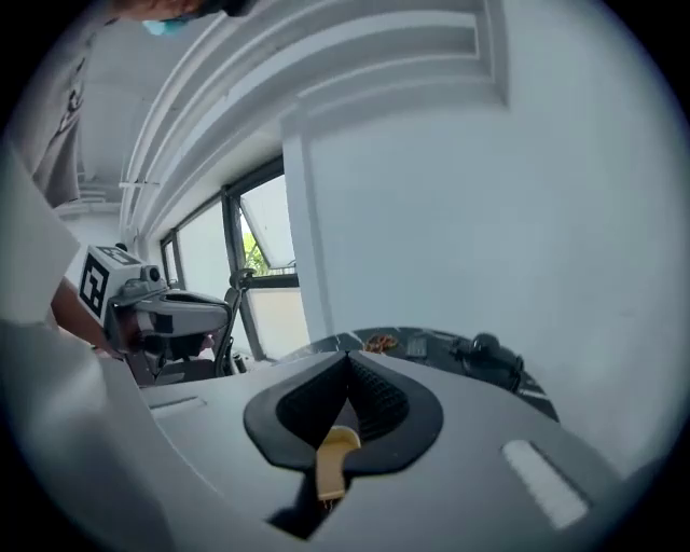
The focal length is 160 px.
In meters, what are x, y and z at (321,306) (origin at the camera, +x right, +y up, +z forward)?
(-0.116, -0.161, 0.738)

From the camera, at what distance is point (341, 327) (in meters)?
0.77

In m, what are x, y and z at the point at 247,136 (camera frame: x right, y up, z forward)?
(-0.578, 0.789, 0.691)

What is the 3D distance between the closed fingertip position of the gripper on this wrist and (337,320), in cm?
68.6

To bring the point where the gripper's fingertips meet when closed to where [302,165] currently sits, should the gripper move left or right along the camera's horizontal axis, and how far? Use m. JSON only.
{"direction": "left", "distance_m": 0.192}

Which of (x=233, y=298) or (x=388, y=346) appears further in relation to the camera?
(x=233, y=298)

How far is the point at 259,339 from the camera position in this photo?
149.1 centimetres

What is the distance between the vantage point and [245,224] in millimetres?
1386

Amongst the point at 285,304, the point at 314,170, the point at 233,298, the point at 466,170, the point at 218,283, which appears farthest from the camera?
the point at 218,283

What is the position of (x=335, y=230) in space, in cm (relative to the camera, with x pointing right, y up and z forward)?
(-4.8, 18.2, 69.1)

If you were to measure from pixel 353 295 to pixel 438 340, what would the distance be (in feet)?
1.28

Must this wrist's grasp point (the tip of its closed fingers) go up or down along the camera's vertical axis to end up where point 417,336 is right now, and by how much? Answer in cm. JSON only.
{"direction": "down", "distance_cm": 19.8}

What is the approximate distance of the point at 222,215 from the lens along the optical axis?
1.23m

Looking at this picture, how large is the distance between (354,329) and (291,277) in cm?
61.2

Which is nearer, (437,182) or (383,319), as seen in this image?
(437,182)

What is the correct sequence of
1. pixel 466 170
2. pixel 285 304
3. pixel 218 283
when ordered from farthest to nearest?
pixel 218 283, pixel 285 304, pixel 466 170

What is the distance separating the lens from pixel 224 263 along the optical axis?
144.9 centimetres

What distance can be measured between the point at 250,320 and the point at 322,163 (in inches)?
59.37

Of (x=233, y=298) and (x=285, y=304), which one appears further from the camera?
(x=285, y=304)

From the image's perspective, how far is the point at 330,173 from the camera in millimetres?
647

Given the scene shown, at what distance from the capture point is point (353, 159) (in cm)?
60.3

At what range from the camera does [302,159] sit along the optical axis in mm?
631

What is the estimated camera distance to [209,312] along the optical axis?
13.5 centimetres

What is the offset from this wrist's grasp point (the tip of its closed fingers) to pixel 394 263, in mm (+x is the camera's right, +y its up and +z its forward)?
(195, 87, 529)

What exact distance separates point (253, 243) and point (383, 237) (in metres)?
1.38

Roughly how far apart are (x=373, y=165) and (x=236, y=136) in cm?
90.6

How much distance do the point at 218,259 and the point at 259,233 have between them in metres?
0.59
